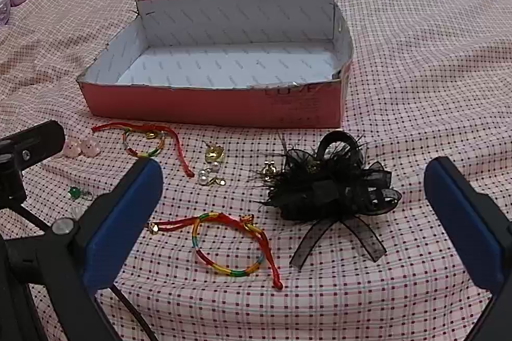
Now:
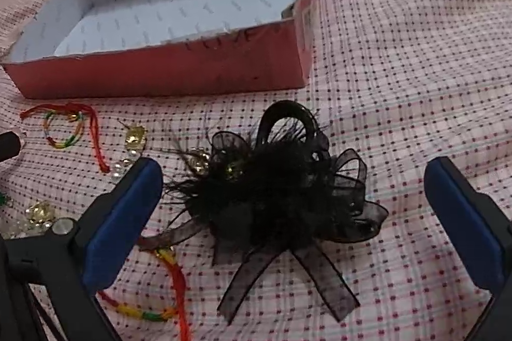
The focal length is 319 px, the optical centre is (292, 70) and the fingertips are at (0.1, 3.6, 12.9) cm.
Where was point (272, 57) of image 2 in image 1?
[322, 105]
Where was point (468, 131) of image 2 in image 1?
[451, 156]
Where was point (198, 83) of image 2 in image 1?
[265, 119]
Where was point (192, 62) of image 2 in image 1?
[264, 103]
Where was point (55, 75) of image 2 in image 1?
[134, 100]
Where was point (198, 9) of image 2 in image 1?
[252, 63]
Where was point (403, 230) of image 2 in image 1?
[408, 213]
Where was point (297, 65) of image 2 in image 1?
[338, 112]
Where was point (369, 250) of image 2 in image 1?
[388, 223]
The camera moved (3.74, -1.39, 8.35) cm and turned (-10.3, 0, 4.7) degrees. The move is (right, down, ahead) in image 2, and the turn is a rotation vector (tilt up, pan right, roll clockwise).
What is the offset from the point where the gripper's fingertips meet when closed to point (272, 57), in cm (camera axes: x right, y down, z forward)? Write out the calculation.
Match in image 1: (322, 105)
Lens distortion: small
With the camera's turn undone = (322, 105) rotated by (10.3, 0, -4.7) degrees = (322, 45)
Shift in x = 322 - 272 = 50 px
Pixels from centre = 322 - 292 = 30 px
Depth = (focal length × move right - pixels from centre × move ahead) / shift = (319 × 3.74 - 30 × 8.35) / 50 = (1193.06 - 250.5) / 50 = 942.56 / 50 = 18.9 cm
Right of the camera = (x - centre x) × depth / focal length = (272 - 292) × 18.9 / 319 = -1.2 cm
Down from the camera = (y - centre y) × depth / focal length = (57 - 70) × 18.9 / 319 = -0.8 cm
From the fingertips = (right, down, depth) - fingertips = (-1.2, -0.8, 18.9) - (0.1, 3.6, 12.9) = (-1.3, -4.4, 6.0) cm
Would closing now pinch that exact spot? no
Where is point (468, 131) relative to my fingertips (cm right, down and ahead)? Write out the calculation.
Match in image 1: (451, 156)
Lens distortion: too large to triangulate
Depth ≈ 14.0 cm
Right of the camera ≈ 8.8 cm
Down from the camera ≈ 3.1 cm
From the fingertips = (right, down, depth) - fingertips = (8.8, 3.1, 14.0) - (0.1, 3.6, 12.9) = (8.7, -0.5, 1.1) cm
Would closing now pinch that exact spot? no
